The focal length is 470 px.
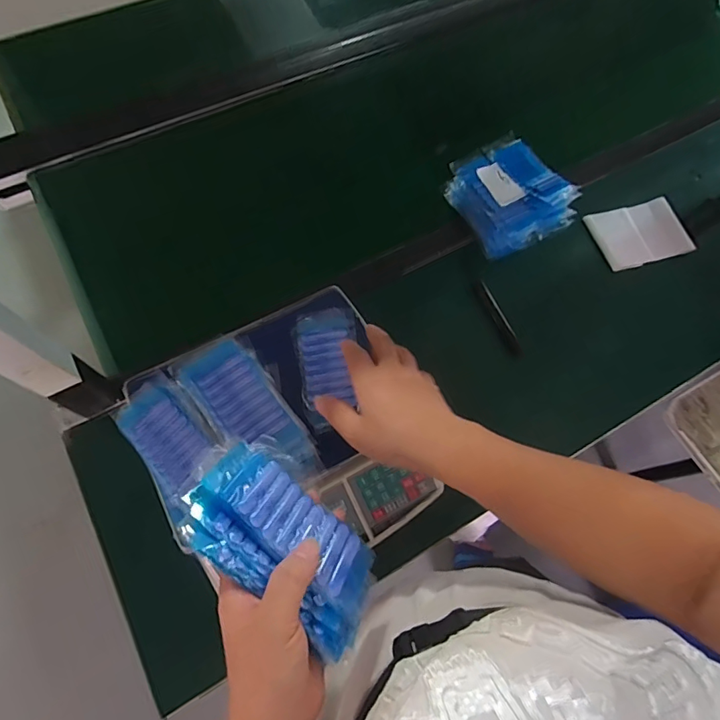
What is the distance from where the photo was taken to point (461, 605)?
0.353 metres

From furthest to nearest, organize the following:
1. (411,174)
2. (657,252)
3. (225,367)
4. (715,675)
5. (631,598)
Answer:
(411,174) > (657,252) > (225,367) > (631,598) > (715,675)

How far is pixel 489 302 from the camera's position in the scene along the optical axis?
0.688 metres

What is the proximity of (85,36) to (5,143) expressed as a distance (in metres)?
0.234

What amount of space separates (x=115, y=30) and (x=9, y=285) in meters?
1.156

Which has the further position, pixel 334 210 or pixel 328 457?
pixel 334 210

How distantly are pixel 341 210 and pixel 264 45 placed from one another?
367 millimetres

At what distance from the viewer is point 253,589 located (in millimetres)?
293

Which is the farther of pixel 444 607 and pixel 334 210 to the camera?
pixel 334 210

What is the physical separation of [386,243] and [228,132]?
0.379 meters

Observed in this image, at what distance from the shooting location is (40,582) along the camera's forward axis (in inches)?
55.02

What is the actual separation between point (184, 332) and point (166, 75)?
19.26 inches

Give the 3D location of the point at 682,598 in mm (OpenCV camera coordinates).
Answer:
(214, 158, 309)

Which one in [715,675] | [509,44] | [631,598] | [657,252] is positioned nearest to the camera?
[715,675]

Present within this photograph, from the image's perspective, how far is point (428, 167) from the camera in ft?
2.721

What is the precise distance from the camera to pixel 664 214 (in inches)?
30.52

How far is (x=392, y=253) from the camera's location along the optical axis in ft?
2.963

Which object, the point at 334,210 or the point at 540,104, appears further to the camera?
the point at 540,104

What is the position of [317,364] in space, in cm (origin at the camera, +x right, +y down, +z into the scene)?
(-4.7, 0.5, 51.8)

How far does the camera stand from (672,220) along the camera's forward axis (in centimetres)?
77.0

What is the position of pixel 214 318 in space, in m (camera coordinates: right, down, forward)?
(-0.294, -0.084, 0.939)

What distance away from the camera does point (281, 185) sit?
936mm

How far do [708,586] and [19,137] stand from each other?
1.109 meters
